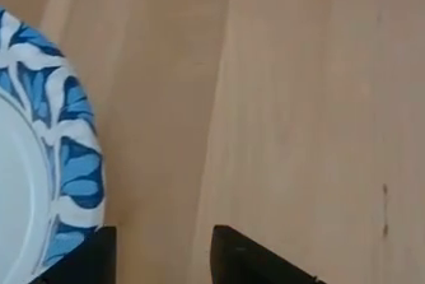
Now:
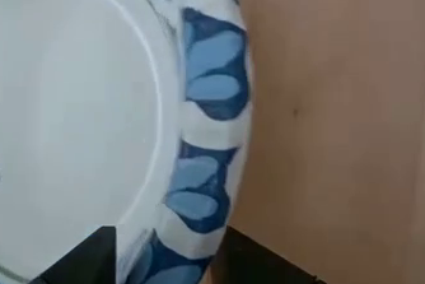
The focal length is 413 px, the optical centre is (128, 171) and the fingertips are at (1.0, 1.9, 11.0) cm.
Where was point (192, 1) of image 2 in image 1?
[69, 133]
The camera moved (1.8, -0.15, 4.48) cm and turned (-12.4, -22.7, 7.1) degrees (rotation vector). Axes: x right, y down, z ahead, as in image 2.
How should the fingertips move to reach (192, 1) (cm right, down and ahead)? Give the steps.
Match in image 1: (69, 133)
Lens distortion: small
Without the rotation = (69, 133) rotated by (12.4, 22.7, -7.1) degrees = (226, 34)
Parallax in x = 226 - 192 = 34 px
Pixels from centre = 226 - 128 = 98 px
Depth = (focal length * move right - pixels from centre * move ahead) / parallax = (413 * 1.8 - 98 * 4.48) / 34 = (743.4 - 439.04) / 34 = 304.36 / 34 = 9.0 cm
Right of the camera = (x - centre x) * depth / focal length = (192 - 128) * 9.0 / 413 = 1.4 cm
Down from the camera = (y - centre y) * depth / focal length = (1 - 171) * 9.0 / 413 = -3.7 cm
Offset = (right, down, depth) - fingertips = (1.4, -3.7, 9.0) - (1.0, 1.9, 11.0) = (0.4, -5.6, -2.0) cm
If I closed now, would that point be between the fingertips? no
